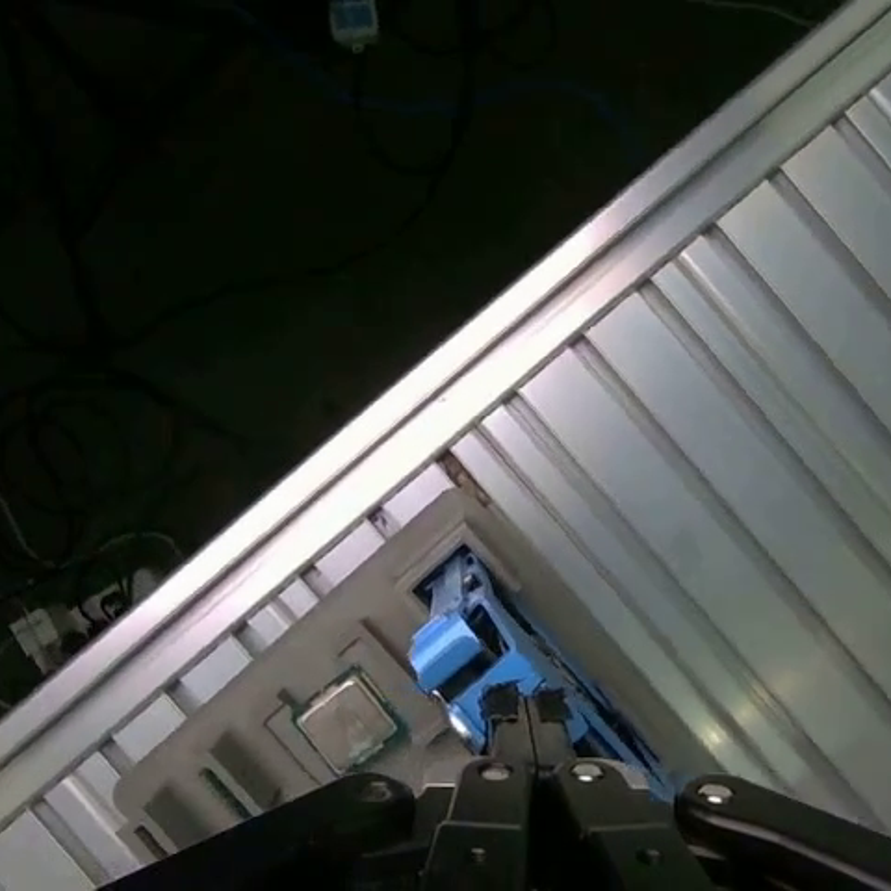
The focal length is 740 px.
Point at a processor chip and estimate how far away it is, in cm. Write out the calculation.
Location: (346, 723)
Endpoints: (322, 691), (374, 755)
Span in pixels = √((374 − 322)² + (755 − 691)²) = 82 px
Physical span ≈ 3.4 cm
Distance = focal length × physical span / span in pixels = 740 × 3.4 / 82 = 30.7 cm
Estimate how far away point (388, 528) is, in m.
0.327
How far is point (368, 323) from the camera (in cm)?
113.4
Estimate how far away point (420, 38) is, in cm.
113.5
